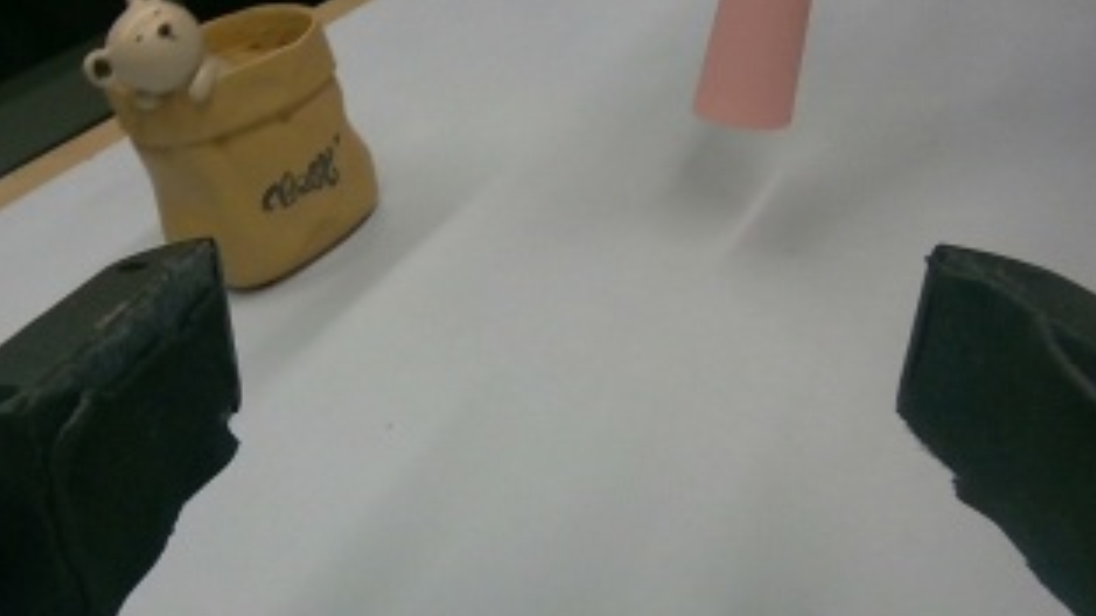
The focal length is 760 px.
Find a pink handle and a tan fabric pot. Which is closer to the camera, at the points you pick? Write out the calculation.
Pink handle: at (754, 54), depth ≈ 22.0 cm
Tan fabric pot: at (253, 155), depth ≈ 25.6 cm
Comparison: 22.0 < 25.6
Closer to the camera: pink handle
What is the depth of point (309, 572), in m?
0.187
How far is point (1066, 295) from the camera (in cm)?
7.8
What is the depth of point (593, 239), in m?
0.271
